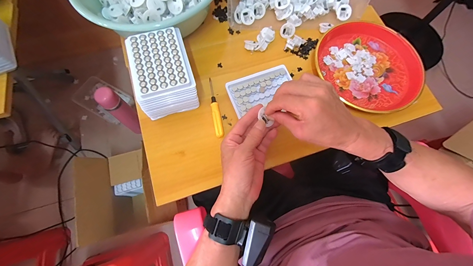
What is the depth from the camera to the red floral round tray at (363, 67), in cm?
46.4
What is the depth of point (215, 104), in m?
0.418
